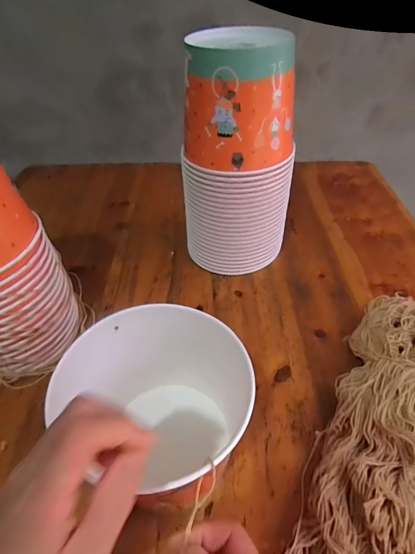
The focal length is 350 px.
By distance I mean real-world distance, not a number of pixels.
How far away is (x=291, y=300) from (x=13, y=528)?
0.431m

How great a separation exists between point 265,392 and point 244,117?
326 millimetres

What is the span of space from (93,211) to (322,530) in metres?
0.618

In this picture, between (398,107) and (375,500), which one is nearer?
(375,500)

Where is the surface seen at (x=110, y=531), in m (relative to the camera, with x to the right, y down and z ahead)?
(-0.048, 0.125, 0.172)

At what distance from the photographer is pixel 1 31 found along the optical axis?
2.360 ft

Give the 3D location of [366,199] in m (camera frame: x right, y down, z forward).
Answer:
(0.328, -0.160, 0.722)

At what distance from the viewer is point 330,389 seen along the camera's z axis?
0.418 meters

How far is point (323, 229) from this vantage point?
2.121ft

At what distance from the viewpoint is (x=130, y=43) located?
0.730 metres

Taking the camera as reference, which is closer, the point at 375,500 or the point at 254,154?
the point at 375,500

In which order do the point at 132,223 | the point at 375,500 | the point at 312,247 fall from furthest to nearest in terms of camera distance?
the point at 132,223 → the point at 312,247 → the point at 375,500

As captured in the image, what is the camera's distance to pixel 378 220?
671 millimetres

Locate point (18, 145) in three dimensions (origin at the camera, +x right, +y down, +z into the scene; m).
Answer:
(-0.459, -0.319, 0.850)

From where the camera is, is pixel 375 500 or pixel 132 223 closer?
pixel 375 500

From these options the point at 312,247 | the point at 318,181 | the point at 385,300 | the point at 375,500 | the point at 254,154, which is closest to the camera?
the point at 375,500

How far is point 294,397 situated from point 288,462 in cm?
7.3

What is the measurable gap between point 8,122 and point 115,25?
33.0 cm

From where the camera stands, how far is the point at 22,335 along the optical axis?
16.18 inches

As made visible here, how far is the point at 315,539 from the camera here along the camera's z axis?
0.975ft

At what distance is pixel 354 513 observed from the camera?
0.311 metres

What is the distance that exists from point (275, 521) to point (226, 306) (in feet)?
0.888

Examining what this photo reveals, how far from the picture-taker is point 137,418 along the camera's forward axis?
394 millimetres
